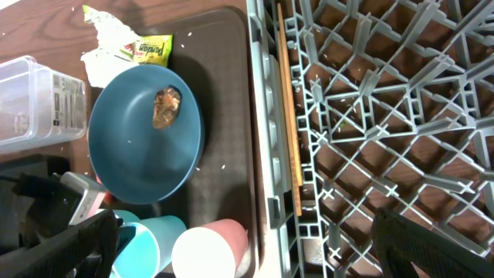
[request] Is the rack at [370, 116] on the gripper's right or left side?
[reply] right
[request] From where this photo was taken, how far away is the rack at [370, 116] (inches)?
[reply] 11.5
